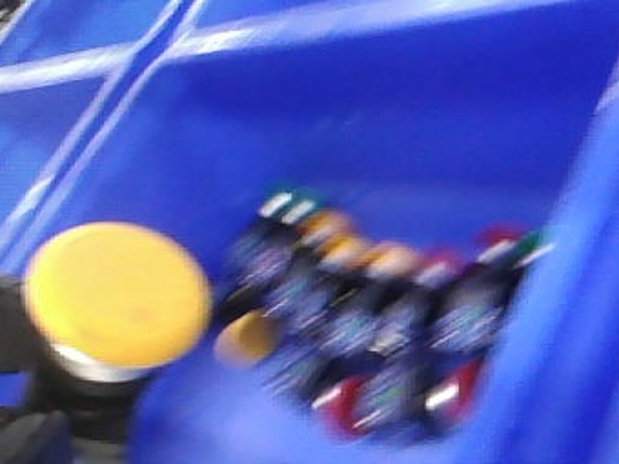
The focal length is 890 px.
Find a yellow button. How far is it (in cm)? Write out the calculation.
Pixel: (115, 292)
Edge pixels: (34, 258), (204, 328)
Size in pixels = sqrt((204 - 34)^2 + (328 - 258)^2) = 184 px
Real size ≈ 3.9 cm
Depth = focal length * real size / size in pixels = 890 * 3.9 / 184 = 18.9 cm
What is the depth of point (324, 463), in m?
0.545
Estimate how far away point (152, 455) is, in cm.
65.0
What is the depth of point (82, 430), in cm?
21.5
